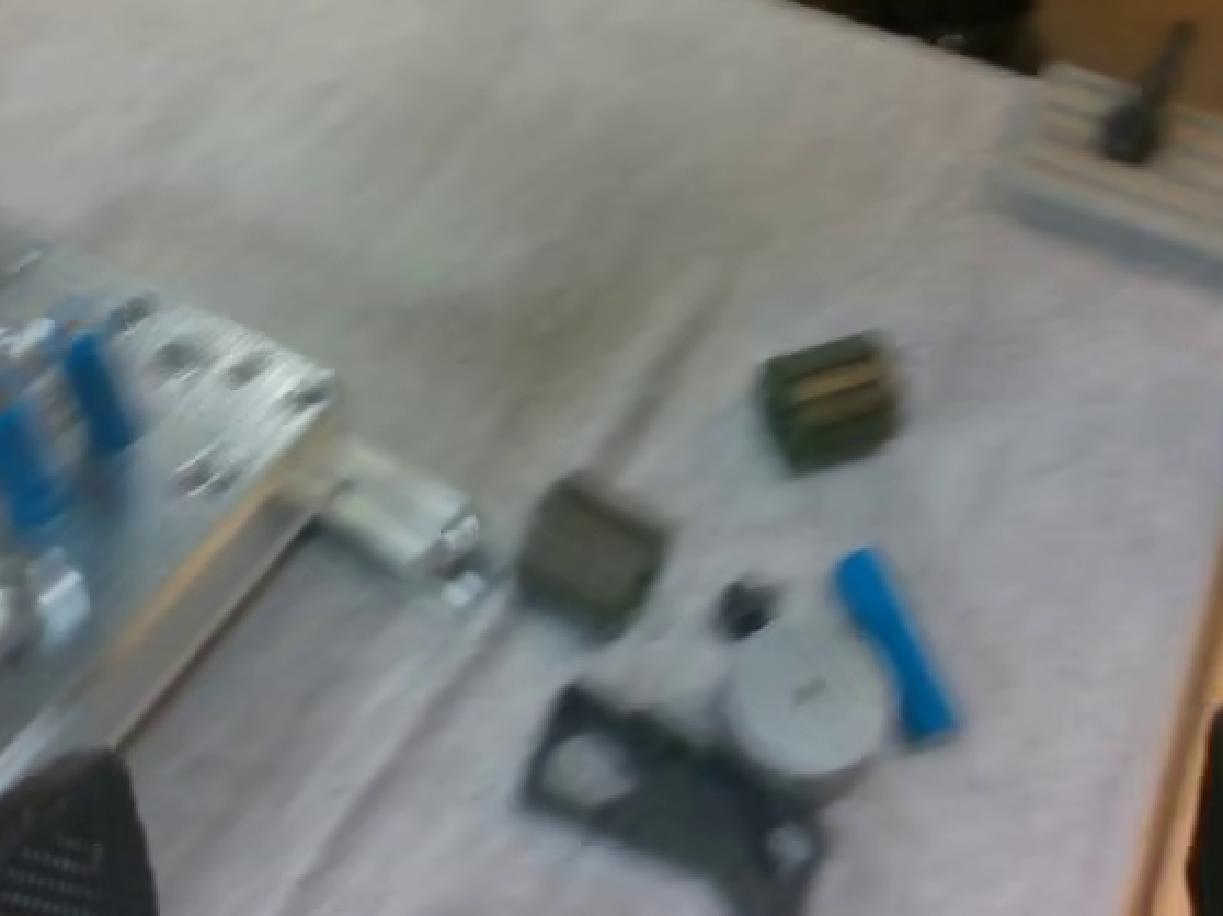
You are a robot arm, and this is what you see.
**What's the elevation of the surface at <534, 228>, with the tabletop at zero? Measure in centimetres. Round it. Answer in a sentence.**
Its height is 0 centimeters.

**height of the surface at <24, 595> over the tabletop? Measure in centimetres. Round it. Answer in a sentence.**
Its height is 5 centimeters.

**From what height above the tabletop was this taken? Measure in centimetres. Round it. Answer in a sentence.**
The camera is at 38 centimeters.

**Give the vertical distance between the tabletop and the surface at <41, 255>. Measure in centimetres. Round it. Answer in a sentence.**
It's 5 centimeters up.

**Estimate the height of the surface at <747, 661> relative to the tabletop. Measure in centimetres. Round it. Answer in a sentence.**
Its height is 3 centimeters.

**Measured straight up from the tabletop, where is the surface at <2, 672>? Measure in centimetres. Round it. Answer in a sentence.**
It's 5 centimeters up.

